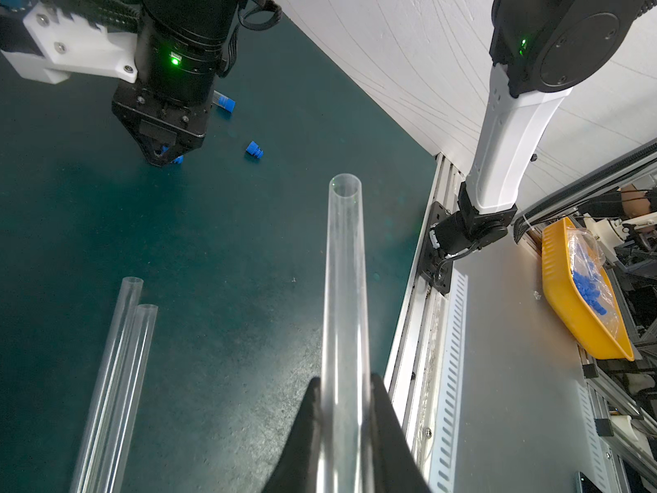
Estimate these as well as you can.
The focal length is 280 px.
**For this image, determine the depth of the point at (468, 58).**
22.6 in

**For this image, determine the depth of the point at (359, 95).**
24.5 in

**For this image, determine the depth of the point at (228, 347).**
10.9 in

